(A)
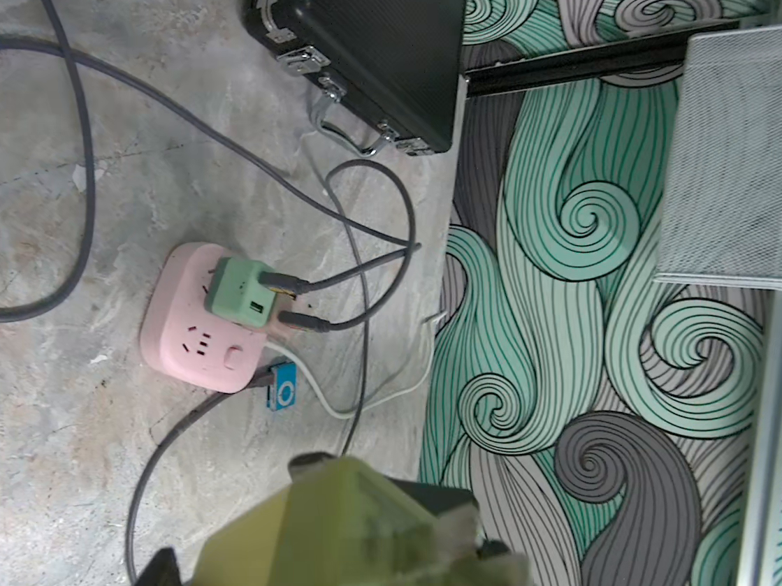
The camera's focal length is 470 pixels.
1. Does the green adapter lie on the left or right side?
left
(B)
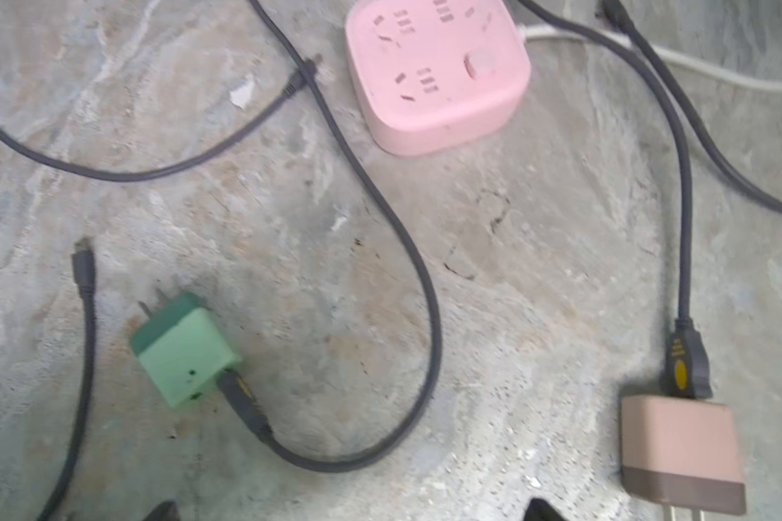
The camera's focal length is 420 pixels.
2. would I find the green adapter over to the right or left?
left
